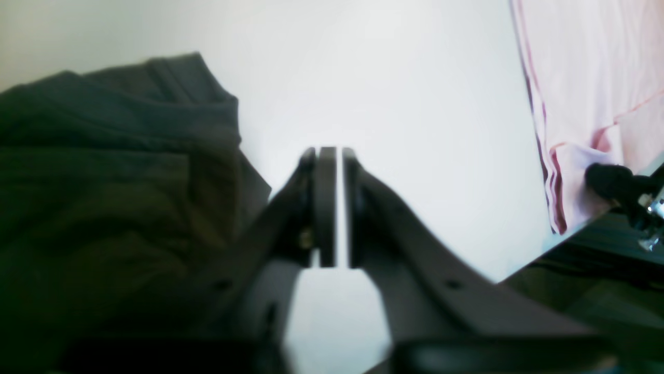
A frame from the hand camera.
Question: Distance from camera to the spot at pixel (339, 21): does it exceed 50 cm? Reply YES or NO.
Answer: NO

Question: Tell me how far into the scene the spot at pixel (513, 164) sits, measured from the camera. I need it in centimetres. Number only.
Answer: 31.2

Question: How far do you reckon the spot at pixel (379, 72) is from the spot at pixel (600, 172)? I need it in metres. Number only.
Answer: 0.351

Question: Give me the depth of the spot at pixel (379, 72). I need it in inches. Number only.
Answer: 9.1

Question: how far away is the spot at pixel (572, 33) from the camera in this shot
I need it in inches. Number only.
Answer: 13.7

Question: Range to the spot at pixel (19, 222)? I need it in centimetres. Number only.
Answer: 13.7

